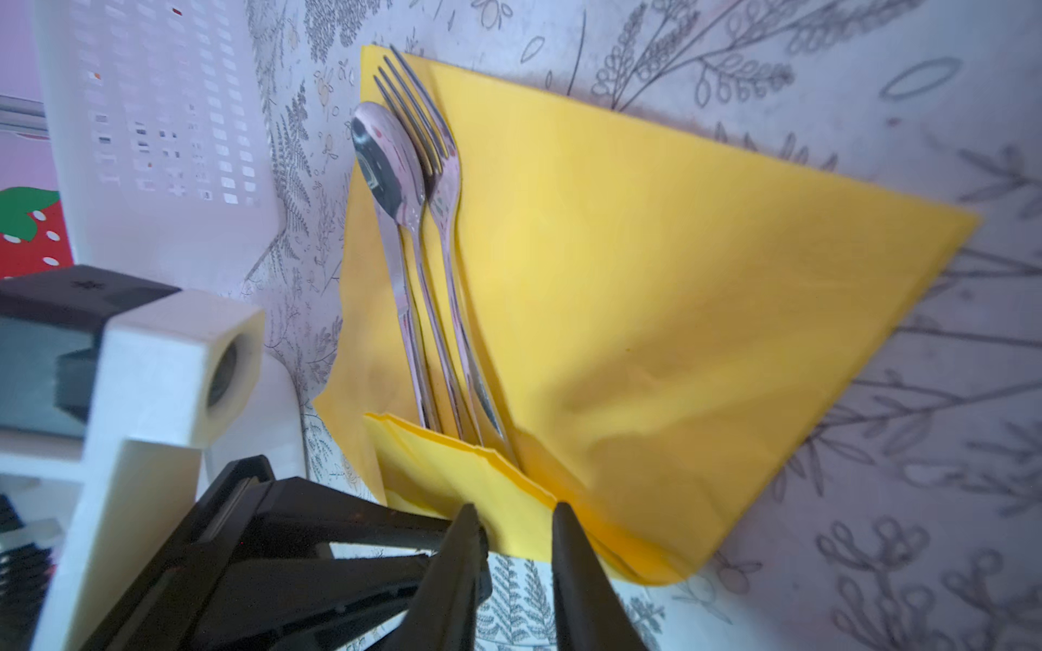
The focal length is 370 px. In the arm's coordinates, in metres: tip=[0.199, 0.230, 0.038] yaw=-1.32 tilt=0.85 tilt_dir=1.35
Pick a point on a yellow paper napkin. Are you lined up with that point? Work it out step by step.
Yellow paper napkin: pixel (689, 281)
Going straight down, the gripper lands at: (565, 488)
Error right in the image ≈ 0.033 m
Error up in the image ≈ 0.059 m
Image right, in the arm's axes = (cos(yaw), sin(yaw)) = (cos(-1.32), sin(-1.32)) = (0.248, -0.969)
Image up, in the arm's axes = (-sin(yaw), cos(yaw)) = (0.969, 0.248)
Move = error right × image right + error up × image up = 0.033 × (0.248, -0.969) + 0.059 × (0.969, 0.248) = (0.065, -0.017) m
Target = tip + move = (0.199, 0.230) + (0.065, -0.017) = (0.264, 0.213) m
Distance to move = √(0.065² + (-0.017)²) = 0.067 m
Lined up (within 0.02 m)? 0.067 ≥ 0.02, so no
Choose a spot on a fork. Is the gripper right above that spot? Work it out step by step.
Fork: pixel (432, 136)
Going straight down, the gripper lands at: (565, 488)
Error right in the image ≈ -0.060 m
Error up in the image ≈ 0.108 m
Image right, in the arm's axes = (cos(yaw), sin(yaw)) = (cos(-1.32), sin(-1.32)) = (0.248, -0.969)
Image up, in the arm's axes = (-sin(yaw), cos(yaw)) = (0.969, 0.248)
Move = error right × image right + error up × image up = -0.060 × (0.248, -0.969) + 0.108 × (0.969, 0.248) = (0.090, 0.085) m
Target = tip + move = (0.199, 0.230) + (0.090, 0.085) = (0.289, 0.315) m
Distance to move = √(0.090² + 0.085²) = 0.124 m
Lined up (within 0.02 m)? 0.124 ≥ 0.02, so no
